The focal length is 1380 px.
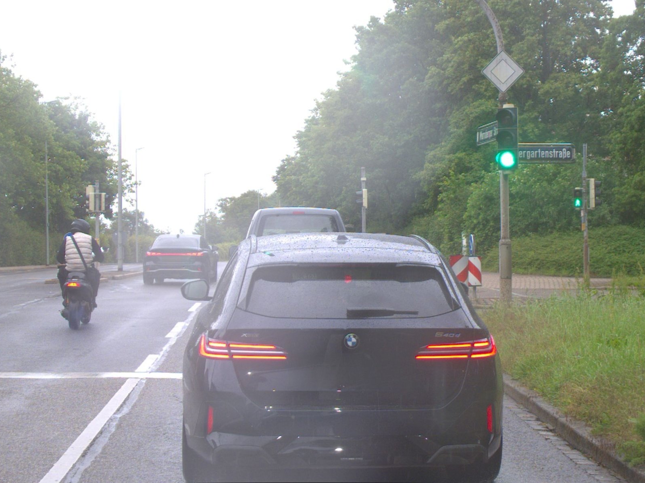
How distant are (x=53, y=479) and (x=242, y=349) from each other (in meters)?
2.06

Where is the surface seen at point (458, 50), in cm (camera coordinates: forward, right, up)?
(6161, 606, 848)

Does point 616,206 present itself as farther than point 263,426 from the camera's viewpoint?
Yes

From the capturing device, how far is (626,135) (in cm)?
5114

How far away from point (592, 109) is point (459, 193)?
7238 millimetres

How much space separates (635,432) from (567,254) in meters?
37.0

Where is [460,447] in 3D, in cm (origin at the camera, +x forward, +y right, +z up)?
(729, 73, -108)

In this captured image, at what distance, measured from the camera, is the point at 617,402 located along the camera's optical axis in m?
10.3

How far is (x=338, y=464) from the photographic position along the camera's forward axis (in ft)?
23.5

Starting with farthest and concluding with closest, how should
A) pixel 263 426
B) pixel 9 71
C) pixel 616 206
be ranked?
pixel 9 71, pixel 616 206, pixel 263 426

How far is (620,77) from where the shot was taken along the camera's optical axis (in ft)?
168

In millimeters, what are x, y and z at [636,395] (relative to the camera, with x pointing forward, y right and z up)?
(10227, 2314, -1128)

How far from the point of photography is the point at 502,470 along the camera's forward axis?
7.21 m

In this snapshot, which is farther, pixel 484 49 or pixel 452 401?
pixel 484 49

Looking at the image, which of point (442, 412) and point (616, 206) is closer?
point (442, 412)

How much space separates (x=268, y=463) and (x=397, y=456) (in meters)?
0.68

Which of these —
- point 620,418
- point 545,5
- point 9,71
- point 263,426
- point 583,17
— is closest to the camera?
point 263,426

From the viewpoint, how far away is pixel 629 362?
1151cm

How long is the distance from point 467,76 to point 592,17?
6.58 m

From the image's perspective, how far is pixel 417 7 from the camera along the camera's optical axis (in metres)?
66.9

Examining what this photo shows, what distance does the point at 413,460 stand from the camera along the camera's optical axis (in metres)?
7.18

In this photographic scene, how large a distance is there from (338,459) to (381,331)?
27.6 inches

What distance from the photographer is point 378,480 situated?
7.18m
